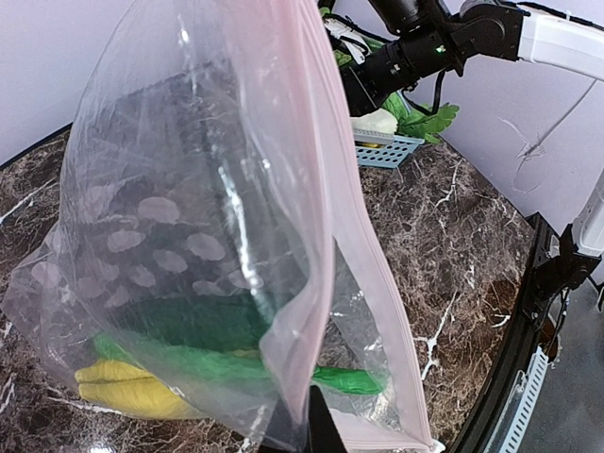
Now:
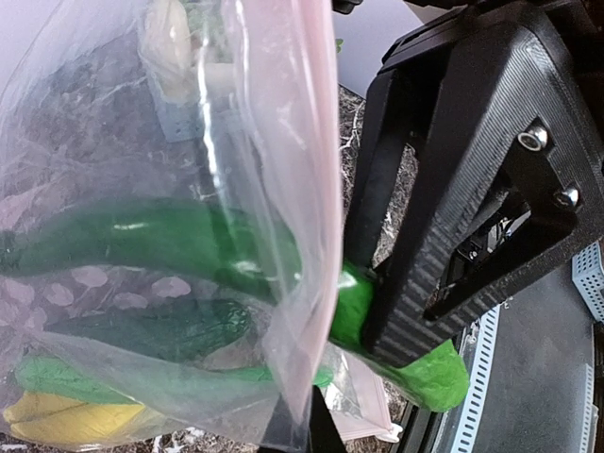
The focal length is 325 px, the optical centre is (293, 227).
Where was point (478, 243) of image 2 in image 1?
[540, 306]
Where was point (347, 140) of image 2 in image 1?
[447, 193]
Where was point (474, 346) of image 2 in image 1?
[520, 396]
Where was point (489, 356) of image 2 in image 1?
[531, 407]
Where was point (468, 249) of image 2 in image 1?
[531, 309]
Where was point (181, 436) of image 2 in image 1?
hidden
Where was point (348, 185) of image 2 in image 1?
[444, 236]
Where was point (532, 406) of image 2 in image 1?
out of view
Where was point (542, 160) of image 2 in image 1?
moved
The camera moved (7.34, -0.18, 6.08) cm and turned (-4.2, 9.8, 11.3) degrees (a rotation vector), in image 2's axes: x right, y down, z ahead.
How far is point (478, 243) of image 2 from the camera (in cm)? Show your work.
Same point in image 1: (540, 306)
Lens distortion: too large to triangulate
Depth ~ 47.2 cm
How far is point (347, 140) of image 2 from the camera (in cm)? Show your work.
Same point in image 1: (447, 193)
Lens distortion: too large to triangulate
Depth ~ 51.4 cm
